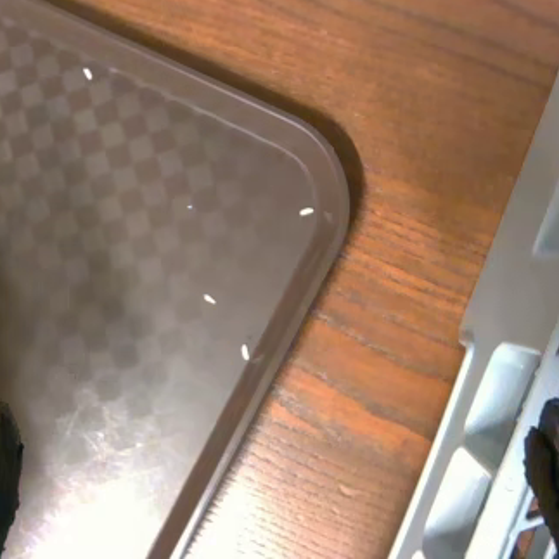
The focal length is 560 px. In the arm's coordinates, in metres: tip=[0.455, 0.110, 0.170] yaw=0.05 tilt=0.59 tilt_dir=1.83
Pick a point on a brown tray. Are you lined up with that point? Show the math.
Brown tray: pixel (38, 231)
Spot straight below the gripper: (316, 372)
Offset right in the picture ~ -0.145 m
Offset up in the picture ~ 0.069 m
Picture right, in the arm's axes = (cos(yaw), sin(yaw)) = (cos(0.05), sin(0.05)) = (0.999, 0.050)
Picture up, in the arm's axes = (-sin(yaw), cos(yaw)) = (-0.050, 0.999)
Move = offset right * picture right + offset up * picture up = -0.145 * (0.999, 0.050) + 0.069 * (-0.050, 0.999) = (-0.148, 0.062) m
Target = tip + move = (0.455, 0.110) + (-0.148, 0.062) = (0.307, 0.172) m
Length of the move = sqrt((-0.148)**2 + 0.062**2) = 0.160 m
Lined up (within 0.02 m)? 0.160 >= 0.02, so no
